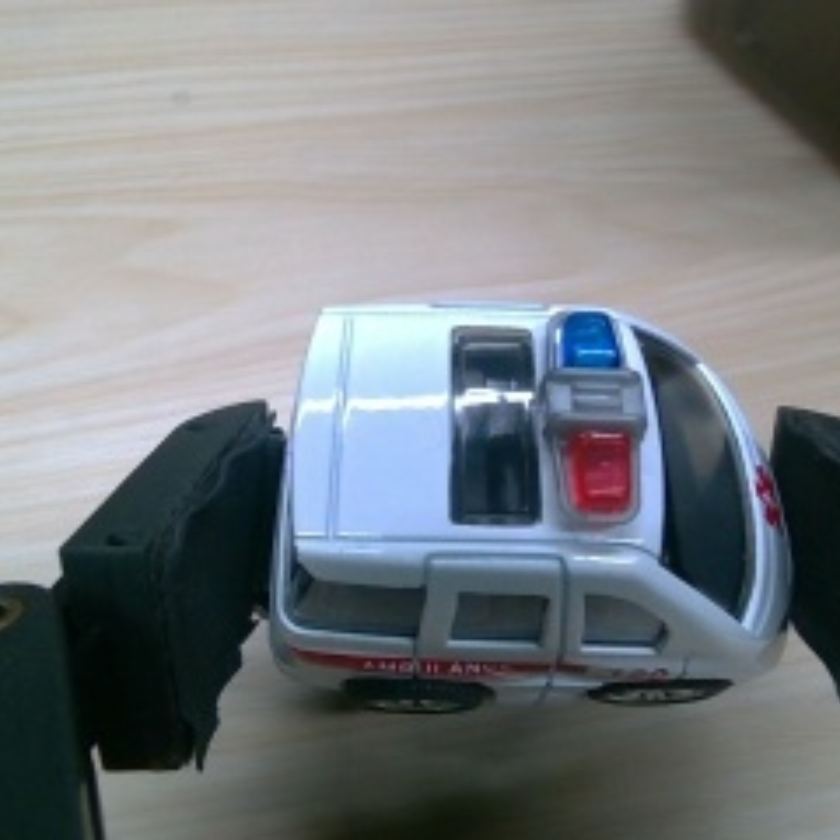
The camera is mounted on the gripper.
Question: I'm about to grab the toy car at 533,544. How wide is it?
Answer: 5.1 cm

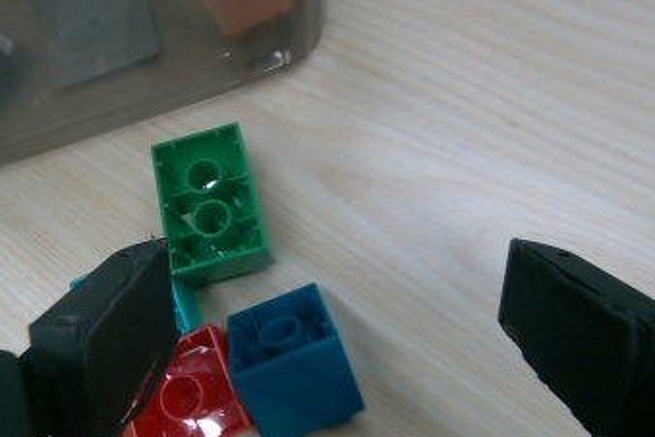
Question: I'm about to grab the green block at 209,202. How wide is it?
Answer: 3.2 cm

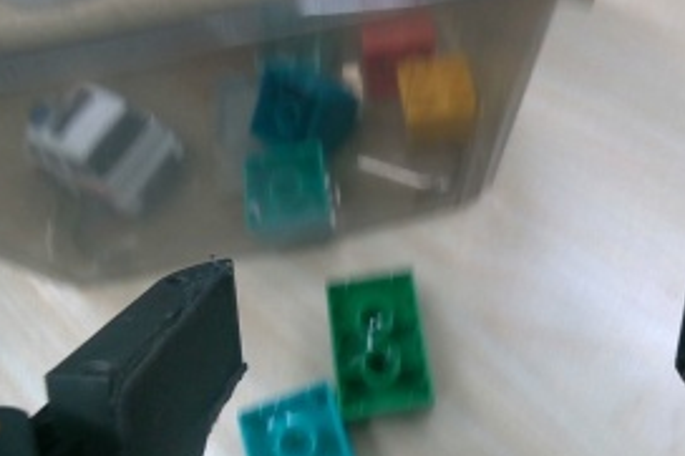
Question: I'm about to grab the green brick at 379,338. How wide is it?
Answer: 3.1 cm

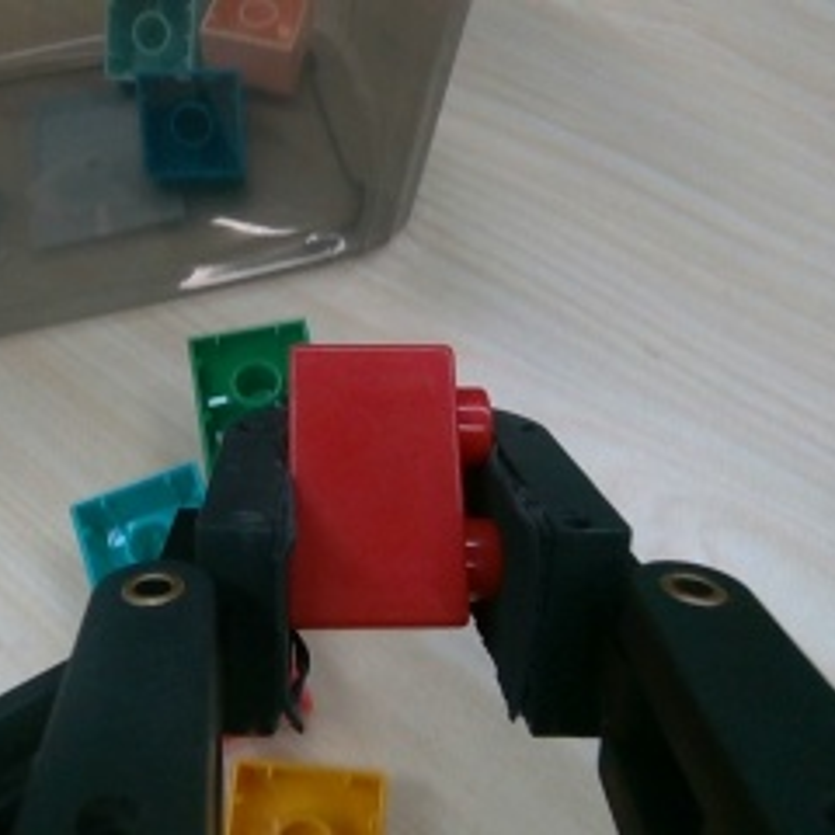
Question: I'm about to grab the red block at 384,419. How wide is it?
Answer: 1.9 cm

